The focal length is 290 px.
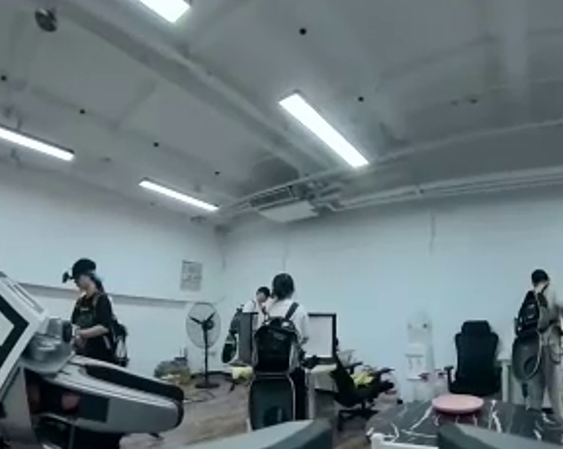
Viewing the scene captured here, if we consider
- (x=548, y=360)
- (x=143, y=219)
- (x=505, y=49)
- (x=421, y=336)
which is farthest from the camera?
(x=143, y=219)

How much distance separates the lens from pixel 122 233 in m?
5.205

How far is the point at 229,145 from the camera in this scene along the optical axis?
14.138 feet

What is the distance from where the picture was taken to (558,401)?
1.394 metres

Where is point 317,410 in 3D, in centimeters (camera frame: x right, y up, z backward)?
(31.7, -221.5, -312.2)

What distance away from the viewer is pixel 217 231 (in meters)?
6.489

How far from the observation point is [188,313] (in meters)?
5.288

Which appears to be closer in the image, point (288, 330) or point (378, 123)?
point (288, 330)

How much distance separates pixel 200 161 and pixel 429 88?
332.5 cm

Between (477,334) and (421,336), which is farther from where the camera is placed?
(421,336)

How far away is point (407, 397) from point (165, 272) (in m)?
4.646

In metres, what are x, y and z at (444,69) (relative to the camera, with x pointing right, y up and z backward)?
(1.574, 1.727, -2.714)

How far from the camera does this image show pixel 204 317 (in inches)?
203.54

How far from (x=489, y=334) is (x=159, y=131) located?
4.808 meters

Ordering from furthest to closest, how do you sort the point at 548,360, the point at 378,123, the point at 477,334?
the point at 378,123
the point at 477,334
the point at 548,360

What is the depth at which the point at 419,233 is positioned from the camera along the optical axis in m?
3.651

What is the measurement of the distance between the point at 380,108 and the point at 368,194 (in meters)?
1.087

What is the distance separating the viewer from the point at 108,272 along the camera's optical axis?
194.16 inches

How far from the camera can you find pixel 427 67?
2760 millimetres

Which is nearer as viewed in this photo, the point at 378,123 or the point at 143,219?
the point at 378,123

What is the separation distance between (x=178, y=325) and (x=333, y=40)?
5219 mm

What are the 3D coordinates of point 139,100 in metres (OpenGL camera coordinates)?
(-1.693, 1.453, -3.535)

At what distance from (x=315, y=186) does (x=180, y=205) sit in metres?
2.741
